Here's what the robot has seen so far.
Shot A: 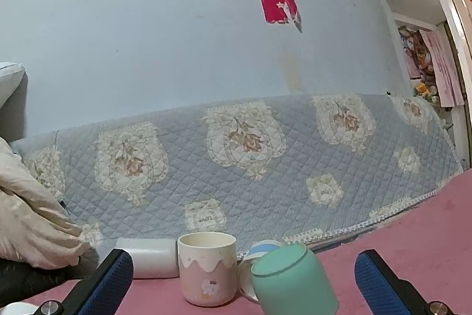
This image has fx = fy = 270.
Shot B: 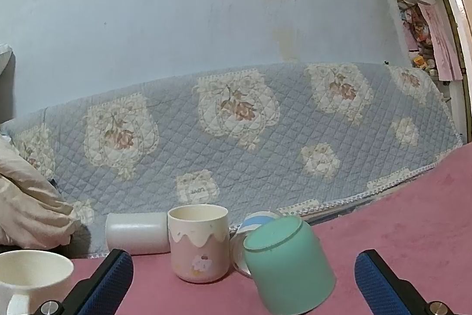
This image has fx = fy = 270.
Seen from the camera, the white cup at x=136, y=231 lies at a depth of 0.416 m.
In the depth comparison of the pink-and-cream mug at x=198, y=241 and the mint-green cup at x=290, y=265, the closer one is the mint-green cup.
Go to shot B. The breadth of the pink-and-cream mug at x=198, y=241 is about 0.080 m.
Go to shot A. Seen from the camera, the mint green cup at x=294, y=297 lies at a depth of 0.262 m.
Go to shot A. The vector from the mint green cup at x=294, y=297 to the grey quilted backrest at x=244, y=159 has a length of 0.414 m.
